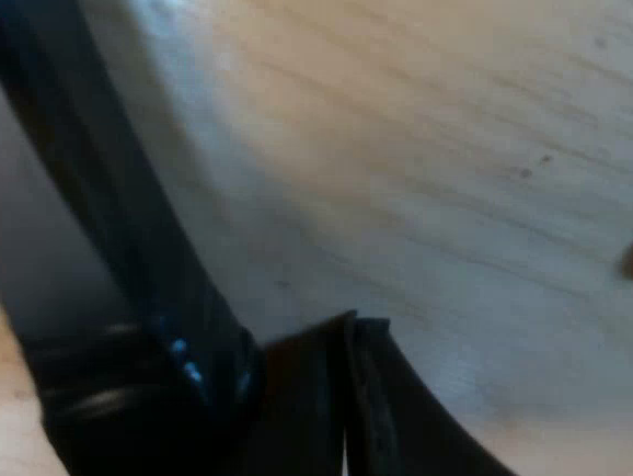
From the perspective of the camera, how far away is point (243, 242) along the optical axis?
107mm

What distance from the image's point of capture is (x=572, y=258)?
10.8cm

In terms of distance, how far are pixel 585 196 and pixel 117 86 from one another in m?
0.07

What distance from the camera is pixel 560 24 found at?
90 mm

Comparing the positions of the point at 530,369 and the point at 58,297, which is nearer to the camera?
the point at 58,297

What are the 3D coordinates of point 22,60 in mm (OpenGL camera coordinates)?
(-33, 20, -76)

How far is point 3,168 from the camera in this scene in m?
0.08

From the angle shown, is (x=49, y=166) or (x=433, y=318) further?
(x=433, y=318)

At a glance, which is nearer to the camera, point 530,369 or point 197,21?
point 197,21

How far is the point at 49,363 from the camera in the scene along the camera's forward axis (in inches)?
3.61

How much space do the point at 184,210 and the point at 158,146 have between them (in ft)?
0.04

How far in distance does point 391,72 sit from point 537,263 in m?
0.04

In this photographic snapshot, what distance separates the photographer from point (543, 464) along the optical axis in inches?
5.18

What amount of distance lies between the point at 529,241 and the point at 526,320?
0.02 metres

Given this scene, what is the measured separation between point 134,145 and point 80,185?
0.038 ft

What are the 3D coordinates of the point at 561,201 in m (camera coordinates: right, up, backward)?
(0.038, 0.006, -0.103)

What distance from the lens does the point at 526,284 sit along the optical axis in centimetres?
11.1

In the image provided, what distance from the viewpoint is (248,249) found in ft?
0.35

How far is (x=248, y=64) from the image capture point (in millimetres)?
92

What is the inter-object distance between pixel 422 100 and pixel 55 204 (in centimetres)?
5.1

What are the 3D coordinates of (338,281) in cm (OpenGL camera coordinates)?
(0.4, -0.7, -11.0)
